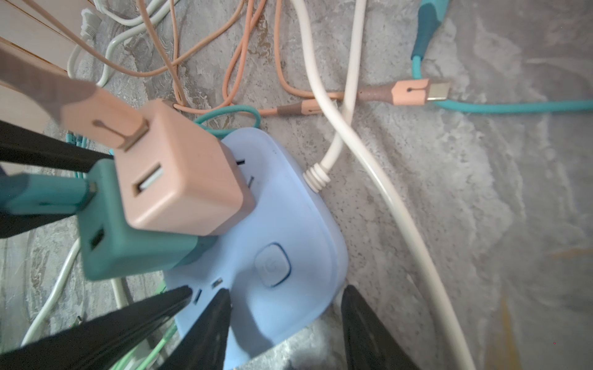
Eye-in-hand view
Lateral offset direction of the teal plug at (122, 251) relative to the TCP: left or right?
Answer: left
